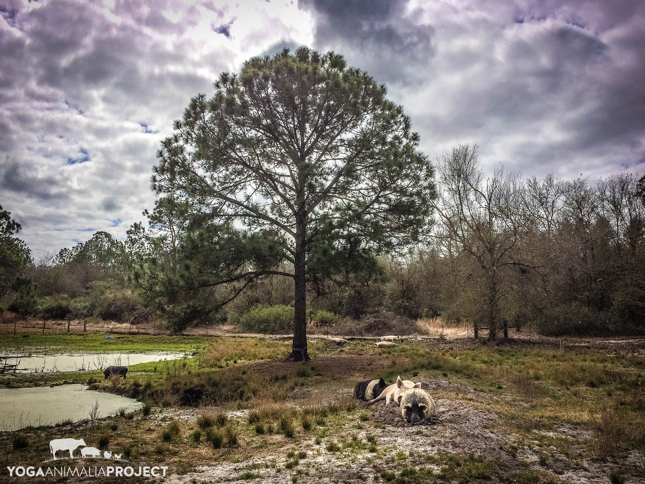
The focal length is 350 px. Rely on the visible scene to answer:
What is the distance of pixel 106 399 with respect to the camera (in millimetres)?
8898

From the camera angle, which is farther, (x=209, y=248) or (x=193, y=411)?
(x=209, y=248)

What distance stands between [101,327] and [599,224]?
1679 inches

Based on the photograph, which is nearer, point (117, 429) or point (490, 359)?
point (117, 429)

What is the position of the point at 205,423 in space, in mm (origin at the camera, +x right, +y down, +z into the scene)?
(-2127, 3294, 6320)

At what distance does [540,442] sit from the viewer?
5.40 metres

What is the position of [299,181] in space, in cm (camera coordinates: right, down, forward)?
(-79, -206, 1198)

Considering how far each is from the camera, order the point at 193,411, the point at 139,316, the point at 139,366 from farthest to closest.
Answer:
the point at 139,316, the point at 139,366, the point at 193,411

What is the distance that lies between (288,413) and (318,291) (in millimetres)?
7103

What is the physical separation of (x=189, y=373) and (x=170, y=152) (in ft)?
25.5

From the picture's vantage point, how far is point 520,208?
84.2 feet

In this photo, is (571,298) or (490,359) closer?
(490,359)

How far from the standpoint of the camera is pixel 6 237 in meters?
32.7

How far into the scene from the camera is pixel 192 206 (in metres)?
12.6

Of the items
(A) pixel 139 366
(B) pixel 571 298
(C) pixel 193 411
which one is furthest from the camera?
(B) pixel 571 298

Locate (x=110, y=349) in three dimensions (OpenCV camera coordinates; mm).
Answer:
(-12113, 6152, 19969)

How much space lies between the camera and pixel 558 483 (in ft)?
13.4

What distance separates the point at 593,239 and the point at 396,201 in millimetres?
20058

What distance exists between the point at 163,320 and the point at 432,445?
9.45 metres

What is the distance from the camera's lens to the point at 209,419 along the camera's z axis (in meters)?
6.41

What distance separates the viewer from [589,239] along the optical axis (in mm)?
24578

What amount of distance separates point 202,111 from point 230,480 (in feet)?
40.0

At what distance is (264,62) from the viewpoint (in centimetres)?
1259
